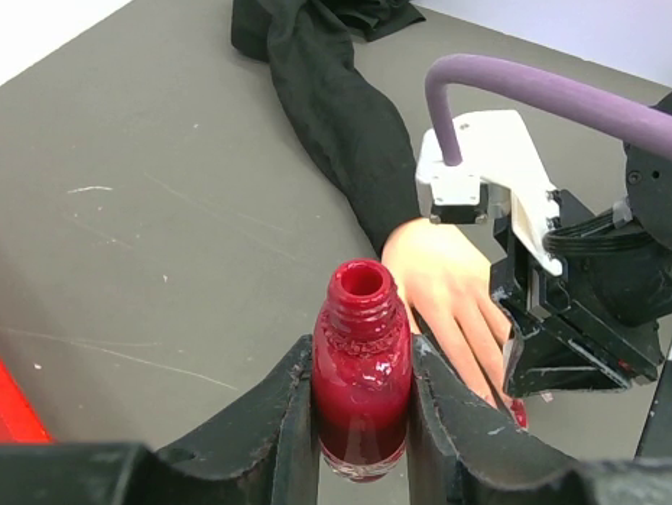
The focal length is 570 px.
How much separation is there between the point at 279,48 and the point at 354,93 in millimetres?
105

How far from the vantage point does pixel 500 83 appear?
12.7 cm

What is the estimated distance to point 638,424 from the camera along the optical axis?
381 mm

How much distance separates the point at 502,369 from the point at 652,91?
0.41 meters

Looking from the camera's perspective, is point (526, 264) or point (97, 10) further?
point (97, 10)

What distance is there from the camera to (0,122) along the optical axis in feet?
1.96

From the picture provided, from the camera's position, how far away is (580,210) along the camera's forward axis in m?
0.27

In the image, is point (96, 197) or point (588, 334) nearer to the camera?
point (588, 334)

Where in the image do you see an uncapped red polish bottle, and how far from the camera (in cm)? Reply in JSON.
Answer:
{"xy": [360, 319], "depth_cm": 9.6}

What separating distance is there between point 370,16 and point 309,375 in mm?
615

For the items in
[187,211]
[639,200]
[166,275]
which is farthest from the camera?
[187,211]

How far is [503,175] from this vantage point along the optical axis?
230 millimetres

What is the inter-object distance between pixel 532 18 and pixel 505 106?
0.15m

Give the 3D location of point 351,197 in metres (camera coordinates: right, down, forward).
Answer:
(0.014, -0.047, 0.487)

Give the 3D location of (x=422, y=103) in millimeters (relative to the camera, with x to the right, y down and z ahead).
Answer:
(92, -157, 598)

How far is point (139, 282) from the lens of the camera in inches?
18.39

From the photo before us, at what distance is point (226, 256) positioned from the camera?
482 mm

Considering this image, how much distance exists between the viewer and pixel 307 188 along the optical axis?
20.75 inches
